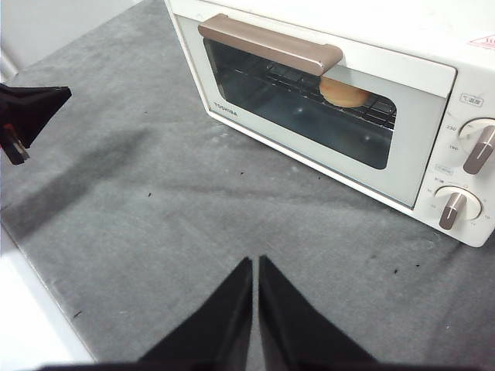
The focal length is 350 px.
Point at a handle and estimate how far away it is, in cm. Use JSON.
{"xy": [270, 45], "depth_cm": 27.9}
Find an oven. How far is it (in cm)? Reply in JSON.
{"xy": [326, 100], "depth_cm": 34.8}
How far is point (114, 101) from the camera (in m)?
0.61
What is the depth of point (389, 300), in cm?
33.1
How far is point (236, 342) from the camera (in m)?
0.09
